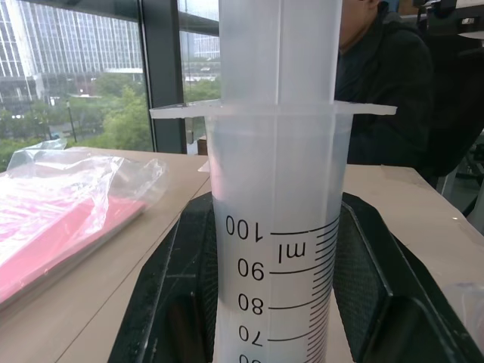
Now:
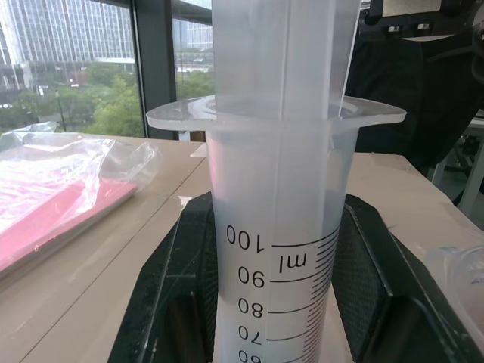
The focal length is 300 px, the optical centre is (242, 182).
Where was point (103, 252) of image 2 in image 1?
[112, 275]
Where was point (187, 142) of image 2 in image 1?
[195, 156]
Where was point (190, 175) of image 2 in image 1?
[199, 191]
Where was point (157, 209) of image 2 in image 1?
[166, 228]
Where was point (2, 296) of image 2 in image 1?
[13, 321]
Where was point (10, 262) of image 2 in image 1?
[20, 286]
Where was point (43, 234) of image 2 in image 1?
[53, 257]
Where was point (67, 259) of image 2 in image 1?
[77, 281]
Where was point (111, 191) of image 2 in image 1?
[120, 211]
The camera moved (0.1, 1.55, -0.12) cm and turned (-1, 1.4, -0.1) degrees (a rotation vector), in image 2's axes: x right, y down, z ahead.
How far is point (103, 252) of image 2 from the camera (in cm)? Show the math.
In image 1: (112, 275)
Lens distortion: small
Corrected for the turn = (112, 275) rotated by (1, -1.4, 0.1) degrees = (104, 270)
Parallax in y = 270 - 252 = 18 px
Pixels from centre = 270 - 182 = 88 px
Depth = (focal length · move down - pixels from centre · move ahead) / parallax = (300 · 1.55 - 88 · (-0.12)) / 18 = (465 - (-10.56)) / 18 = 475.56 / 18 = 26.4 cm
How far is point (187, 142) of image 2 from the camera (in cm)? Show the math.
In image 1: (195, 156)
Lens distortion: small
Corrected for the turn = (195, 156) rotated by (1, -1.4, 0.1) degrees = (187, 151)
Parallax in y = 151 - 142 = 9 px, too small to triangulate
Depth ≈ 58.0 cm
